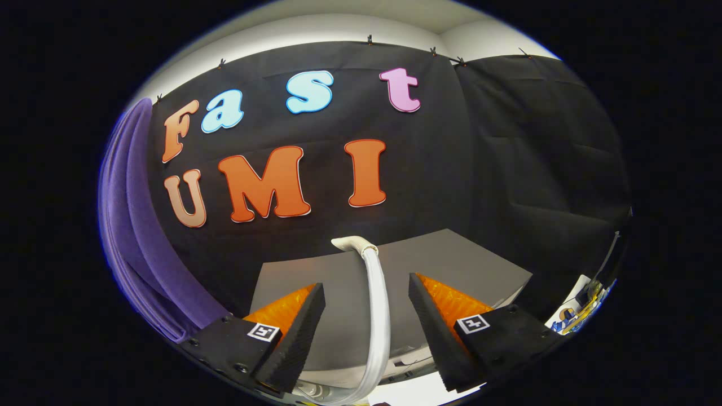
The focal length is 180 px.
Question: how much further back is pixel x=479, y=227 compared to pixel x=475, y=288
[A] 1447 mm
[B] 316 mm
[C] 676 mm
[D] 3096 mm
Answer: [C] 676 mm

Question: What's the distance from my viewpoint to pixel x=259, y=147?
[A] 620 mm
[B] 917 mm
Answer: [A] 620 mm

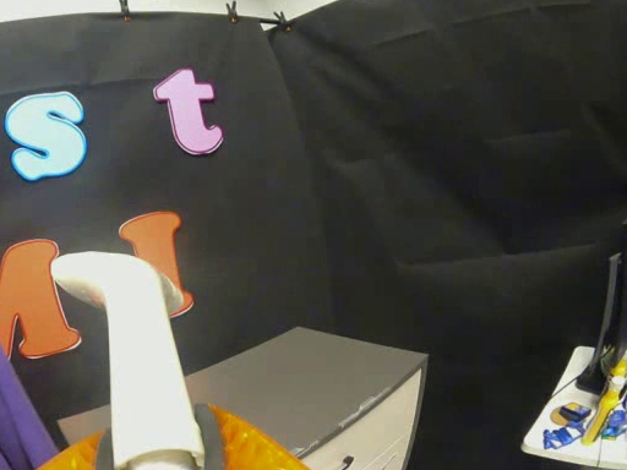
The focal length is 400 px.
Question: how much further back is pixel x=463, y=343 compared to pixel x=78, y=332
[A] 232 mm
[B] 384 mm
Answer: [B] 384 mm

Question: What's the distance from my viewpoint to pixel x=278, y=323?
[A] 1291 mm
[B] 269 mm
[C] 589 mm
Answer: [A] 1291 mm

